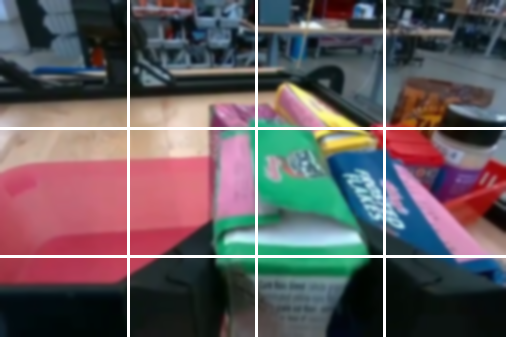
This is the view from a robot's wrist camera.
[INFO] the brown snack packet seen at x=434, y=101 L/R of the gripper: right
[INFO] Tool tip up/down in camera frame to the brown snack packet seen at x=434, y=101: up
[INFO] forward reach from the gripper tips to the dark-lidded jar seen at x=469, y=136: 13.8 cm
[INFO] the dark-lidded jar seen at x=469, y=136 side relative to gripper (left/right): right
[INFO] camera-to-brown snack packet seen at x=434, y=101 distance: 28.9 cm
